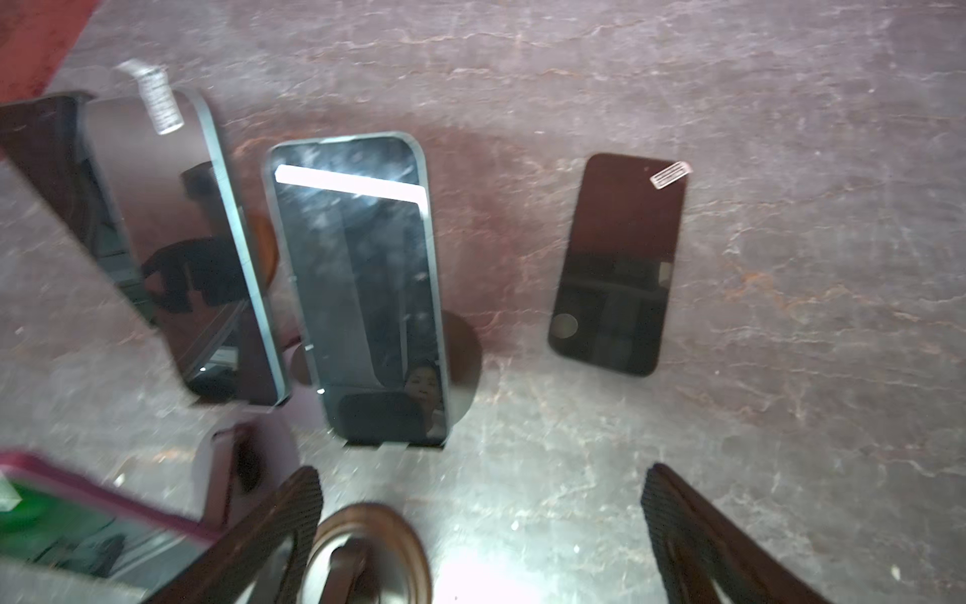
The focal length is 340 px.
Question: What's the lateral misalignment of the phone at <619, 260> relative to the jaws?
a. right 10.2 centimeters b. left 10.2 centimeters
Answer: a. right 10.2 centimeters

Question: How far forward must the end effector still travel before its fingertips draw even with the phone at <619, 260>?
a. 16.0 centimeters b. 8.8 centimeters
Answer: a. 16.0 centimeters

